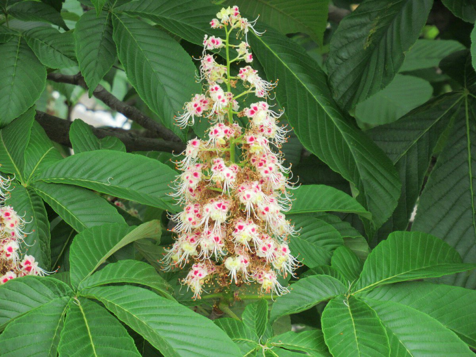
> Distance between the horse chestnut flower cluster located at (x=233, y=175) and the green leaflet located at (x=116, y=175) please
4.9 inches
> Let me check the distance from point (x=375, y=79) to point (x=443, y=194).
4.6 inches
> Find the distance between the green leaflet located at (x=116, y=175) and the camera.
23.5 inches
> Does the horse chestnut flower cluster located at (x=233, y=175) fall at a range of less than 40 inches from the camera? Return a boolean.
true
> depth from camera for point (x=443, y=194)
26.6 inches
> What is the distance between the camera and point (x=366, y=163)?
25.4 inches
> dist point (x=366, y=163) to point (x=299, y=231)?
3.8 inches
> Estimate depth: point (x=375, y=79).
26.2 inches
